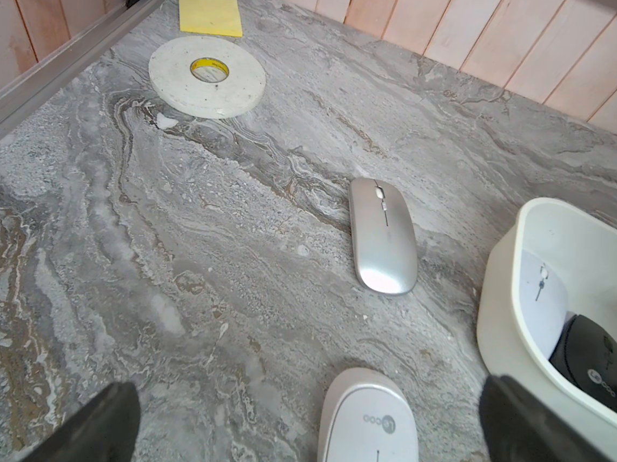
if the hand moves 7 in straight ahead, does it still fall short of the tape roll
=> yes
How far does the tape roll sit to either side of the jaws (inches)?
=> left: 4.5 in
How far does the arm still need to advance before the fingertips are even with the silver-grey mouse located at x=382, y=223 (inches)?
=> 7.8 in
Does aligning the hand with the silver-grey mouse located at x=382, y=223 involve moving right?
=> yes
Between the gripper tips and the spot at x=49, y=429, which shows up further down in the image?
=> the spot at x=49, y=429
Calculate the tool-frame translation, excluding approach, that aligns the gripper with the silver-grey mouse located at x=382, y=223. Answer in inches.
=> right: 2.4 in, down: 3.1 in
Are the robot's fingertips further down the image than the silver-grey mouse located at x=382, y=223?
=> yes
